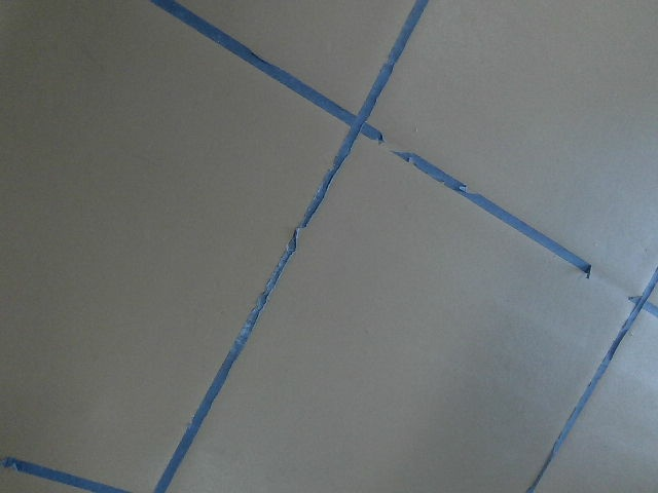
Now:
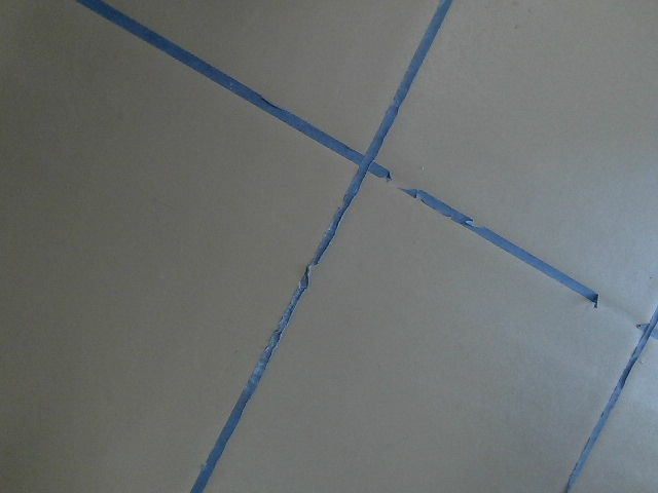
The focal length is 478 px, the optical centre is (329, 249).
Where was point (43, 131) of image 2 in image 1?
[23, 82]
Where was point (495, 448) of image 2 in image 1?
[480, 414]
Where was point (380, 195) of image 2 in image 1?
[372, 158]
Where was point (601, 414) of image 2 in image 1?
[588, 384]
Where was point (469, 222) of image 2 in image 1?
[462, 188]
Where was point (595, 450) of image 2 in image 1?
[580, 419]
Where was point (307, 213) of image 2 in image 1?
[297, 174]
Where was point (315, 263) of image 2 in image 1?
[303, 226]
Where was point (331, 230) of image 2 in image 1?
[321, 192]
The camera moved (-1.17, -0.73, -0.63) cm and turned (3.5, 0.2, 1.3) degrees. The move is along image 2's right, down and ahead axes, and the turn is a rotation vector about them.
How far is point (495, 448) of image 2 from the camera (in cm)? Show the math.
Same point in image 1: (480, 414)
Lens distortion: small
With the camera's turn undone = (480, 414) rotated by (-3.5, -0.2, -1.3) degrees = (486, 444)
Parallax in x = 486 - 495 = -9 px, too small to triangulate
Depth by eye ≈ 51.4 cm
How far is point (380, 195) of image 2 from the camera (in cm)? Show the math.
Same point in image 1: (372, 158)
Lens distortion: small
With the camera's turn undone = (372, 158) rotated by (-3.5, -0.2, -1.3) degrees = (368, 187)
Parallax in x = 368 - 380 = -12 px
Pixels from centre = 368 - 329 = 39 px
Depth = (focal length · move right - pixels from centre · move ahead) / parallax = (478 · (-1.17) - 39 · (-0.63)) / (-12) = (-559.26 - (-24.57)) / (-12) = -534.69 / (-12) = 44.6 cm
